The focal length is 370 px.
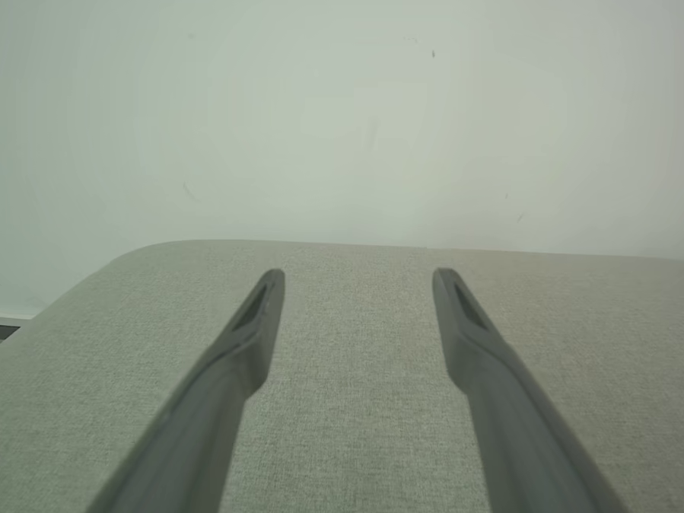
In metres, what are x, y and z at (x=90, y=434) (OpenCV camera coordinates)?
(-0.162, 0.115, 0.231)

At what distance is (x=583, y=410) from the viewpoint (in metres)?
0.236

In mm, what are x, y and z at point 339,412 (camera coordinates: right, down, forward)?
(-1, 104, 240)

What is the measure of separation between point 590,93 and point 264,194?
549 mm

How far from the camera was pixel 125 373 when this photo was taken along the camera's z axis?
0.916 ft

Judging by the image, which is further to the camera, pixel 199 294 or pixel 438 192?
pixel 438 192

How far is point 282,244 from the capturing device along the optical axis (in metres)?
0.508

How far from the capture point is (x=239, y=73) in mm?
579

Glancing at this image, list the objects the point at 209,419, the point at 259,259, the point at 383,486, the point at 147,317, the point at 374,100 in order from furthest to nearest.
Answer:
the point at 374,100 → the point at 259,259 → the point at 147,317 → the point at 383,486 → the point at 209,419

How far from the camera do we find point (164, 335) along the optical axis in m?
0.319

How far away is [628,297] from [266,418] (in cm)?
37.4

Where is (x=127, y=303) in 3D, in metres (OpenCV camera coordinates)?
(-0.217, 0.047, 0.374)

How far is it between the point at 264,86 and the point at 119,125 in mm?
258

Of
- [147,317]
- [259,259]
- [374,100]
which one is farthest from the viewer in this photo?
[374,100]

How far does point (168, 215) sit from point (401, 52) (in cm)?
48.3

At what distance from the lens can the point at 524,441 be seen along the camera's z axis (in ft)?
0.196

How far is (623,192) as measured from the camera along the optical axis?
608mm

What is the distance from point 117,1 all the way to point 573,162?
2.471ft

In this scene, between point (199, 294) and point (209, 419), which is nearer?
point (209, 419)

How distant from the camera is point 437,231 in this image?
659 mm

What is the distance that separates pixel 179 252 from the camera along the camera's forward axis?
496mm

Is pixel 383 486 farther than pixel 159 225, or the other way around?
pixel 159 225

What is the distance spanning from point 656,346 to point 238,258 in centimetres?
43.7
